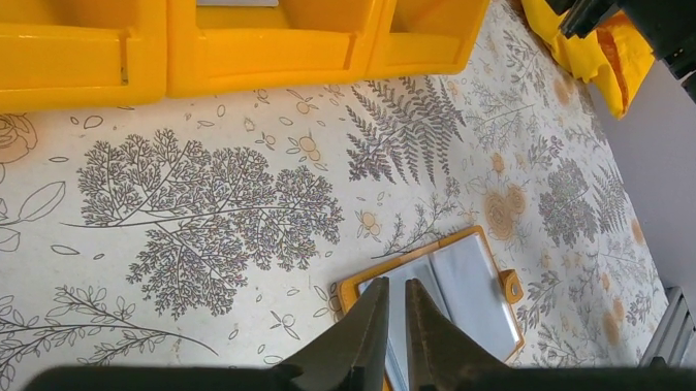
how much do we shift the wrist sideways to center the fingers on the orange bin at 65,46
left by 11.2 cm

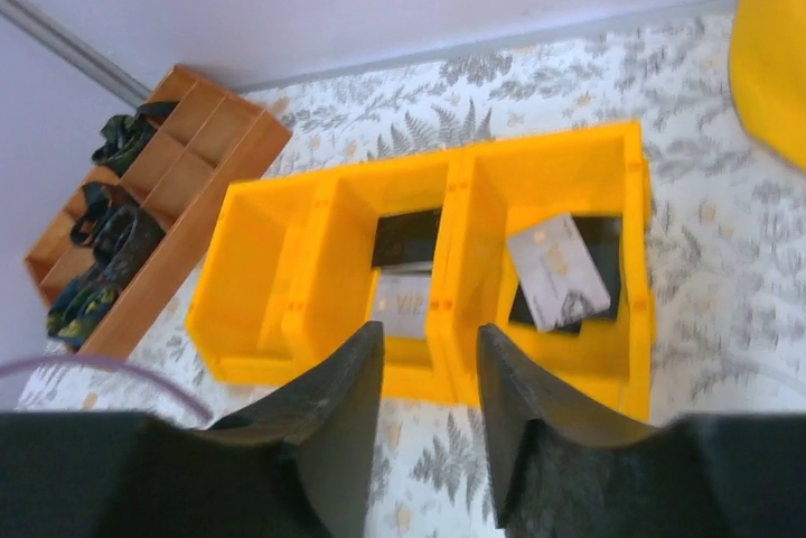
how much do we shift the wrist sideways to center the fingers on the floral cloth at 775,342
right by 20.9 cm

